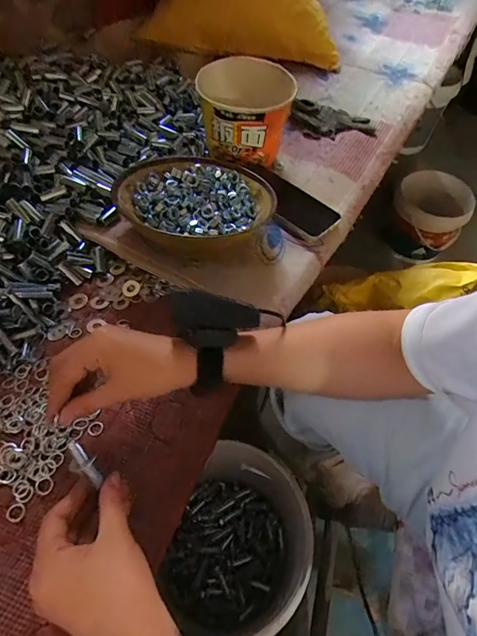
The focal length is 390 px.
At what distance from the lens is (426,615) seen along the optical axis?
0.434 metres

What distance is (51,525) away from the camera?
26.5cm

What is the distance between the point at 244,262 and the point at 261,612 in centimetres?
59.0

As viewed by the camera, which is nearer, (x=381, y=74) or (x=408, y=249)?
(x=381, y=74)

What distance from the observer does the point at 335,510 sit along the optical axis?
2.207 ft

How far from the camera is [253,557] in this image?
67.5 cm

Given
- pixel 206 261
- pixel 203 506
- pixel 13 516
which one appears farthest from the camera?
pixel 203 506

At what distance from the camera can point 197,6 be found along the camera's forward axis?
0.836 meters

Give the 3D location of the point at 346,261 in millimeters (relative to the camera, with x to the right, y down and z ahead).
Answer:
(350, -183, 1253)

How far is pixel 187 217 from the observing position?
49.1 centimetres

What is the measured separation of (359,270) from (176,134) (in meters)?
0.506

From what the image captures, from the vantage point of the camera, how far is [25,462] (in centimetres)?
34.4

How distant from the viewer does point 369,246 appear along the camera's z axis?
1.180 metres

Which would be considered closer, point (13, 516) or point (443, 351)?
point (443, 351)

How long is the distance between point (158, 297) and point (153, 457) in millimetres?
184

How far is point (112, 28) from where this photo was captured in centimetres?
74.6

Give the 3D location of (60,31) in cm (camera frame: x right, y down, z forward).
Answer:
(-32.3, -51.8, 70.2)

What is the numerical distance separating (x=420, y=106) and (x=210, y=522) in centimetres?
88.1

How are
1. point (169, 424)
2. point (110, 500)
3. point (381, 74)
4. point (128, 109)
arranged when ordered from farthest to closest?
point (381, 74)
point (128, 109)
point (169, 424)
point (110, 500)

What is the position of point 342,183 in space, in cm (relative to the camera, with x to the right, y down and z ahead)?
(16.6, -21.4, 61.8)

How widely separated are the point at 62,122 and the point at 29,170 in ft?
0.372

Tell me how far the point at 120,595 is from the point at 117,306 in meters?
0.294

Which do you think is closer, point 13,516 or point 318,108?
point 13,516
